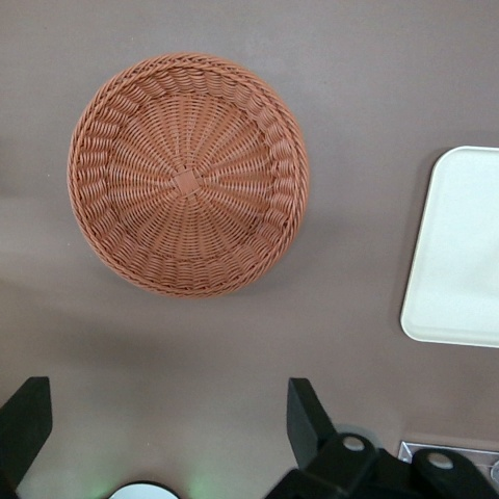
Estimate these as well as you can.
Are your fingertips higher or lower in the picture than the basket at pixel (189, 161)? In the picture, the fingertips appear lower than the basket at pixel (189, 161).
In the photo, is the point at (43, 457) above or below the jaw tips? In the photo, the point at (43, 457) is below the jaw tips.
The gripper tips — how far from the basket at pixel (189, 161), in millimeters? I'd put it at 397 mm.
